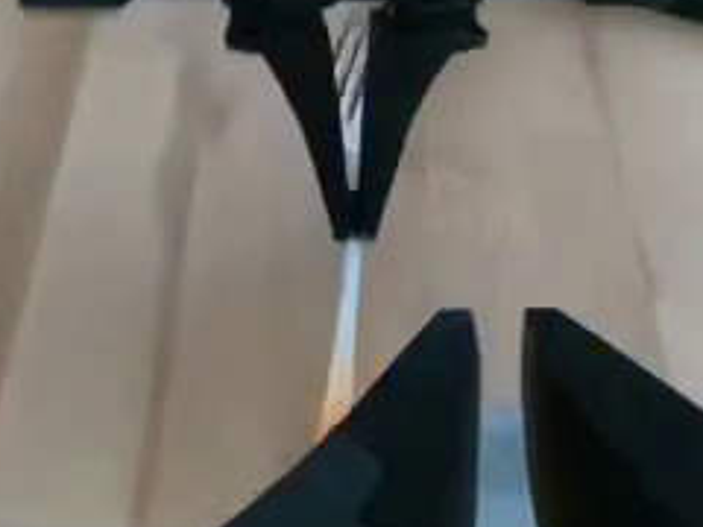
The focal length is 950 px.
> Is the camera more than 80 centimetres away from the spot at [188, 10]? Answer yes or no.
No
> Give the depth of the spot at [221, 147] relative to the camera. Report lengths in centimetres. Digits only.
35.8
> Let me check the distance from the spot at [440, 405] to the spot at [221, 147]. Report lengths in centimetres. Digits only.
29.0
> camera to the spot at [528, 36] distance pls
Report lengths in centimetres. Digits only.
45.6
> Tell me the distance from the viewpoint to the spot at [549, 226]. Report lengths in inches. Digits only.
15.1
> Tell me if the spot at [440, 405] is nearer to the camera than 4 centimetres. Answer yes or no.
No
